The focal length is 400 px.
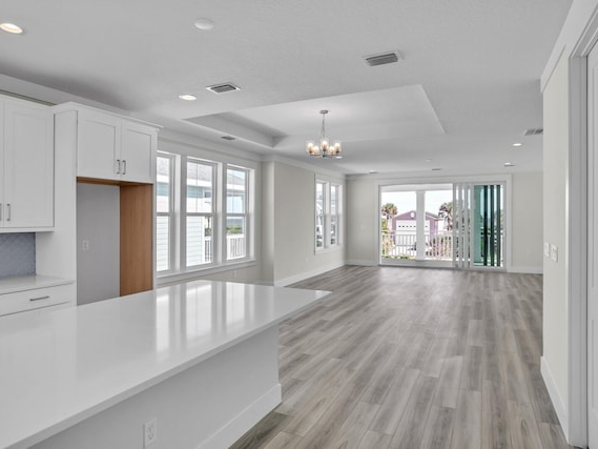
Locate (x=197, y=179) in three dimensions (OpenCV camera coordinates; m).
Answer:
(-1.55, -0.69, 6.11)

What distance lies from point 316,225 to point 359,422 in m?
6.94

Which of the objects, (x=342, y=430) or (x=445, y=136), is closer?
(x=342, y=430)

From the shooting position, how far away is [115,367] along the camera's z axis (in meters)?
1.34

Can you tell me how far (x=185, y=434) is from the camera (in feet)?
6.29

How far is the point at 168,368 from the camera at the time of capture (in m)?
1.33

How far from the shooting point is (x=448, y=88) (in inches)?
146

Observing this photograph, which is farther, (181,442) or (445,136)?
(445,136)

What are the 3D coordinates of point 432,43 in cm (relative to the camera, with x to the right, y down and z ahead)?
(92, -125, 274)

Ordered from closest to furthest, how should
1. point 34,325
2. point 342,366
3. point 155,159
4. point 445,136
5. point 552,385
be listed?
point 34,325
point 552,385
point 342,366
point 155,159
point 445,136

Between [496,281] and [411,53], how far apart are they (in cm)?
667

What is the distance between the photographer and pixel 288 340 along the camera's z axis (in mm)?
4245

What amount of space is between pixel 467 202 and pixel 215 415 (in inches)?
360

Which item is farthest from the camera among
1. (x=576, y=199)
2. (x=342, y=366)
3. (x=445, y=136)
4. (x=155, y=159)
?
(x=445, y=136)

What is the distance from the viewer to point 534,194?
9.30 meters

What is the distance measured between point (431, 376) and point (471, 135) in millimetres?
3858

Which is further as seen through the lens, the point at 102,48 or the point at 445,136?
the point at 445,136

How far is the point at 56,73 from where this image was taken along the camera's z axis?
3.36m

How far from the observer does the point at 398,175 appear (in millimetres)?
10502

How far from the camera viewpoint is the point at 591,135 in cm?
218

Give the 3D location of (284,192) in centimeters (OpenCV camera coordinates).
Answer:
(-28, -61, 774)

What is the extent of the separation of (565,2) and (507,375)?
272 cm

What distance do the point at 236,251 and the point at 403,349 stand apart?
3849 millimetres
